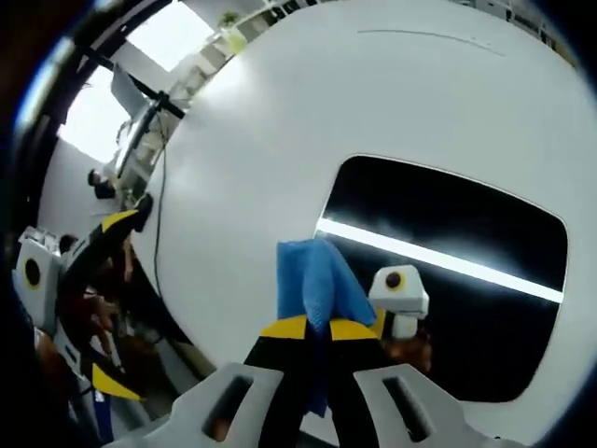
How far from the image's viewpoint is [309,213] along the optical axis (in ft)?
0.541

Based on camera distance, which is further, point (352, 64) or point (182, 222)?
point (182, 222)

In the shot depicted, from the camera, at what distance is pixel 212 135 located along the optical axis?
28.6 centimetres

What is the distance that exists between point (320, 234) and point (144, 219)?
1.390 feet

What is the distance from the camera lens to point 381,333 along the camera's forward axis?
0.109 meters

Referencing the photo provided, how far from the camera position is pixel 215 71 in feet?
9.641

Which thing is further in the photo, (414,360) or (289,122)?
(289,122)

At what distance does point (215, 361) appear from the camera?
168 millimetres

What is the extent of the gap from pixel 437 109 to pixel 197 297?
335 mm

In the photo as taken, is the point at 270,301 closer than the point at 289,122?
Yes

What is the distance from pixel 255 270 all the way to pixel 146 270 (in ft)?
0.965

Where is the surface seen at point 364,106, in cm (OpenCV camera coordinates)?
(5.9, -12.7, 17.2)

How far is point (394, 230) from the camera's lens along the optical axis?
0.420 ft

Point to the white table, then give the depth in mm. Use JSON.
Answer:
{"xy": [281, 121], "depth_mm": 215}

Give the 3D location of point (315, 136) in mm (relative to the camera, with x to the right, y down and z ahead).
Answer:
(8, -93, 185)

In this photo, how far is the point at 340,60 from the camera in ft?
0.702

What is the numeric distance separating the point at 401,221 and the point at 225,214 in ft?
0.590

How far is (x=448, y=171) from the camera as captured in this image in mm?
119
